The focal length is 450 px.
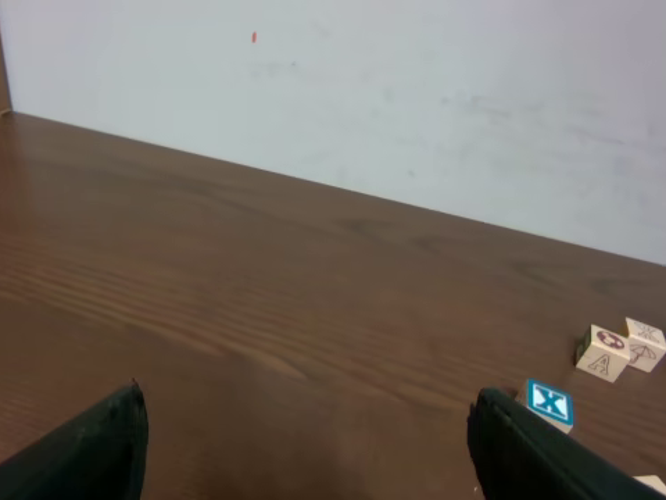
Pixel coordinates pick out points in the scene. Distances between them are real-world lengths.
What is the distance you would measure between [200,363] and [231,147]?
0.375 metres

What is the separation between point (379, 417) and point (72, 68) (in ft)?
1.969

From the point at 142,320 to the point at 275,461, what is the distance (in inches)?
5.99

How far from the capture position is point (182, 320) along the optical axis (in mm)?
346

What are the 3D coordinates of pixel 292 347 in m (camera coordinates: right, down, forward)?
(-0.032, 0.075, 0.345)

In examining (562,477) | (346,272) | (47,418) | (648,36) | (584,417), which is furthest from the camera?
(648,36)

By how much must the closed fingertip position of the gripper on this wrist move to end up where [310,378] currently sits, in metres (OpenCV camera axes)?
(-0.011, 0.058, 0.228)

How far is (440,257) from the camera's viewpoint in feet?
1.677

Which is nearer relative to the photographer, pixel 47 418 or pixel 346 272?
pixel 47 418

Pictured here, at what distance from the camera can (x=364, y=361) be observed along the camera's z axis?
34.8cm

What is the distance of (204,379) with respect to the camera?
30.3cm

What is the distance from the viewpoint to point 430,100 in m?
0.546

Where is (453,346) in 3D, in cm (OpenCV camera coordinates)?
(10.0, 8.1, 38.3)

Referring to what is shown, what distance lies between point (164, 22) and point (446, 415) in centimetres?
54.3

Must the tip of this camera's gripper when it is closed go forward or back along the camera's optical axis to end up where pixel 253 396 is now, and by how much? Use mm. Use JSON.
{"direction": "forward", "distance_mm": 204}

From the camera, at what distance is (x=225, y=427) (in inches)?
10.83

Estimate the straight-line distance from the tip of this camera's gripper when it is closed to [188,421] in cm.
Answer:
20.9

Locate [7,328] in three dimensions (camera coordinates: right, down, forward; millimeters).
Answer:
(-229, 55, 303)

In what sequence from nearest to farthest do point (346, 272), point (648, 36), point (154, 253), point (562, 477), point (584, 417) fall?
point (562, 477), point (584, 417), point (154, 253), point (346, 272), point (648, 36)

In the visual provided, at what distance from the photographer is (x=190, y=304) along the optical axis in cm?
36.2

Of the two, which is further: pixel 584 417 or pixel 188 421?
pixel 584 417

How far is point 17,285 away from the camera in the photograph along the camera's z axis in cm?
34.0

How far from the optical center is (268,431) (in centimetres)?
27.9

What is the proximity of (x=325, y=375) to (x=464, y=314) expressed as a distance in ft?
0.537

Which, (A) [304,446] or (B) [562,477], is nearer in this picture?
(B) [562,477]

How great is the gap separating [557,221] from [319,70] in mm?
359

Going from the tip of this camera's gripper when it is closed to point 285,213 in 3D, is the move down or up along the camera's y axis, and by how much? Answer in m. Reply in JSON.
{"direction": "up", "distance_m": 0.077}
